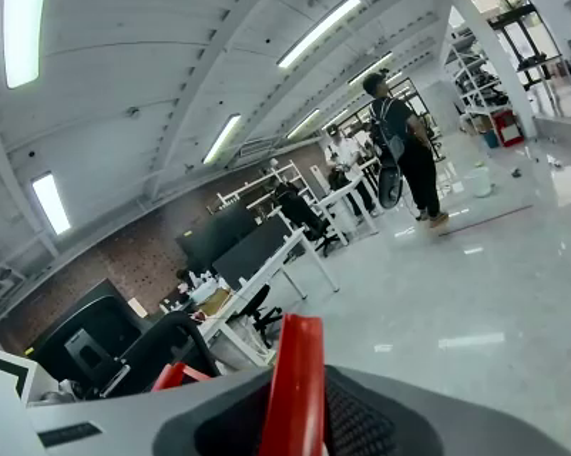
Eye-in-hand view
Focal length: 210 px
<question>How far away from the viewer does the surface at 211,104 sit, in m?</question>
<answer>~3.067 m</answer>
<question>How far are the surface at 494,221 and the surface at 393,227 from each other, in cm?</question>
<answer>~128.7 cm</answer>
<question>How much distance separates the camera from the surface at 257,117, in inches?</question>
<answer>~166.8 in</answer>
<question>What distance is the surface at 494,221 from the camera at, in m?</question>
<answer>~1.405 m</answer>
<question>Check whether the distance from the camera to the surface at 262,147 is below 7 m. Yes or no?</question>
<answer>yes</answer>
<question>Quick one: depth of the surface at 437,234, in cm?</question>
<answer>~184.1 cm</answer>
